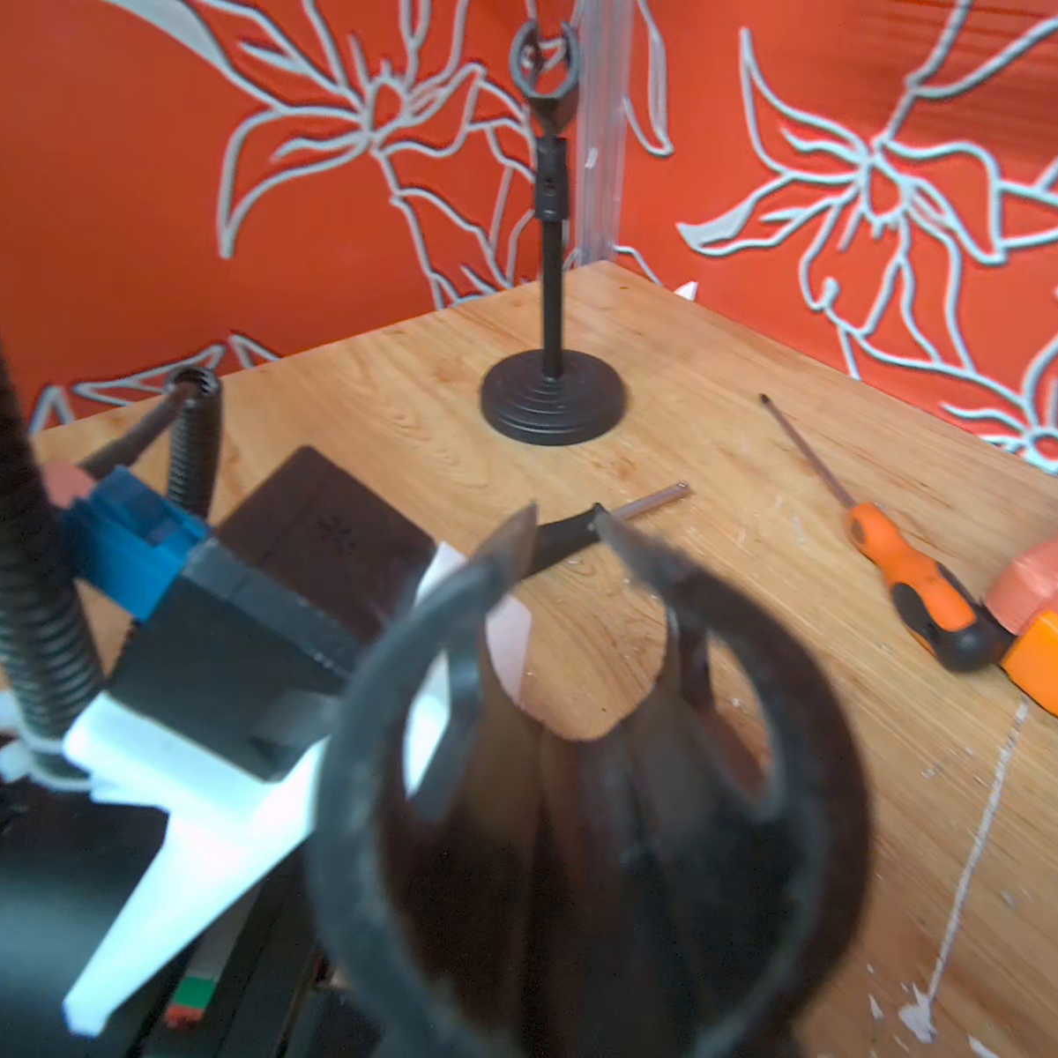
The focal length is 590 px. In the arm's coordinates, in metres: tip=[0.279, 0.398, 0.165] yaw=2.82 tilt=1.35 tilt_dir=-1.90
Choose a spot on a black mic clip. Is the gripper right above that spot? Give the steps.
Black mic clip: pixel (552, 114)
Going straight down, the gripper lands: below the image
Offset right in the image: about -0.028 m
Offset up in the image: about 0.355 m
Image right, in the arm's axes = (cos(yaw), sin(yaw)) = (cos(2.82), sin(2.82)) = (-0.949, 0.316)
Image up, in the arm's axes = (-sin(yaw), cos(yaw)) = (-0.316, -0.949)
Move = offset right * image right + offset up * image up = -0.028 * (-0.949, 0.316) + 0.355 * (-0.316, -0.949) = (-0.086, -0.346) m
New position = tip + move = (0.279, 0.398) + (-0.086, -0.346) = (0.193, 0.052) m
Length of the move = sqrt((-0.086)^2 + (-0.346)^2) = 0.357 m
Lined up (within 0.02 m)? 0.357 >= 0.02, so no
